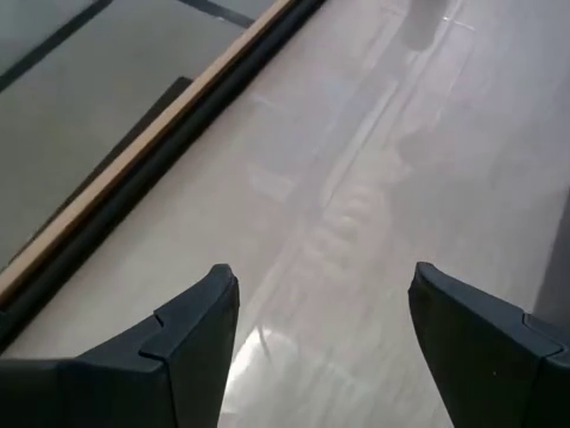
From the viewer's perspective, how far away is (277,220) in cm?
30.8

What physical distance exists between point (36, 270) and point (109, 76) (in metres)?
1.388

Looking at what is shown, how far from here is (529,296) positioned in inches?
11.04

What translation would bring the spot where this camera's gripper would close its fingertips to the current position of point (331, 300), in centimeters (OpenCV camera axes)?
(2.3, 4.3, 17.0)

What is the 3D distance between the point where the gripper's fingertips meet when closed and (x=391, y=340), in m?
0.182

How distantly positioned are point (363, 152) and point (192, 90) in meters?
0.165

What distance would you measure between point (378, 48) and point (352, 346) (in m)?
0.302

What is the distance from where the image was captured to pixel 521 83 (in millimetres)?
379

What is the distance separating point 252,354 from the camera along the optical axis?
26.1 centimetres

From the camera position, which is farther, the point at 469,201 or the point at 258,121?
the point at 258,121

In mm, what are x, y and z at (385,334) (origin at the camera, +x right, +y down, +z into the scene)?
(70, 85, 268)

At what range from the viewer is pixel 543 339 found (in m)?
0.063

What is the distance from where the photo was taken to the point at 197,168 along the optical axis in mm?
330

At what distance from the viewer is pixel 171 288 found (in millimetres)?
282

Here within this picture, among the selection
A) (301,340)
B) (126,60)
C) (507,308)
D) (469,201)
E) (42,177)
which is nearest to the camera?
(507,308)

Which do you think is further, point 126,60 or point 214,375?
point 126,60

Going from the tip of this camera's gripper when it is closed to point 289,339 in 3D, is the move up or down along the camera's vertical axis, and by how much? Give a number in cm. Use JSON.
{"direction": "down", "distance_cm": 6.7}

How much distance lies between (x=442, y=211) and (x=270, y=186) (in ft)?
0.468

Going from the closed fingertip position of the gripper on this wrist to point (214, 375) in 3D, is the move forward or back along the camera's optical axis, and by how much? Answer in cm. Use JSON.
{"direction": "back", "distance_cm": 2.7}

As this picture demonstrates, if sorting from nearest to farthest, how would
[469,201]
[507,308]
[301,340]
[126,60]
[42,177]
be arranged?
[507,308] → [301,340] → [469,201] → [42,177] → [126,60]

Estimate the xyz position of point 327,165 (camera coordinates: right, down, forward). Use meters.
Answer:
(0.036, -0.041, 0.332)

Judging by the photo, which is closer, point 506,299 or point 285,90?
point 506,299

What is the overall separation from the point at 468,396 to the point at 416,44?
1.328ft

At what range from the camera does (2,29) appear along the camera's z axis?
1568 mm

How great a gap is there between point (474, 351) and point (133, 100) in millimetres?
1516

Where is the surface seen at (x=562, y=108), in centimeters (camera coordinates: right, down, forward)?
(26.6, -10.1, 36.5)

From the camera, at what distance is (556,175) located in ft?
1.080
